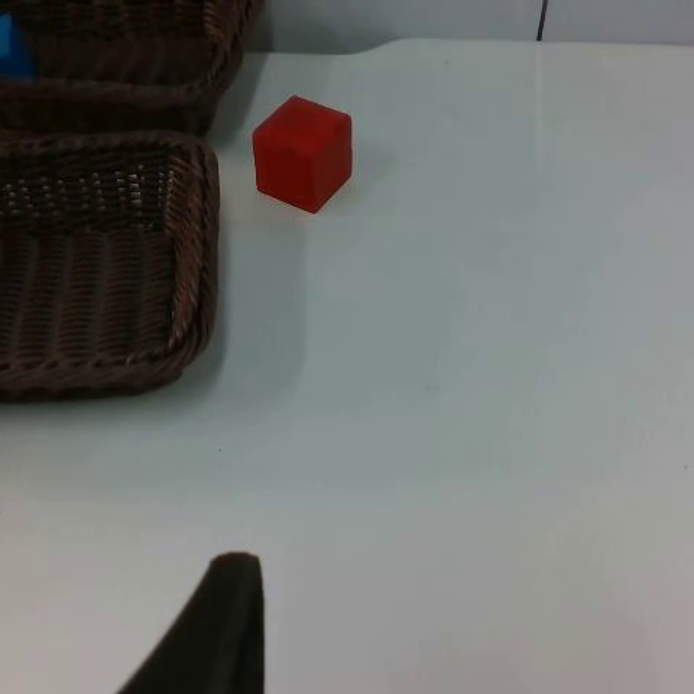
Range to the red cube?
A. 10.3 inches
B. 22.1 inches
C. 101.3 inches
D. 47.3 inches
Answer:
B
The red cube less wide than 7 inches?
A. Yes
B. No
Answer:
A
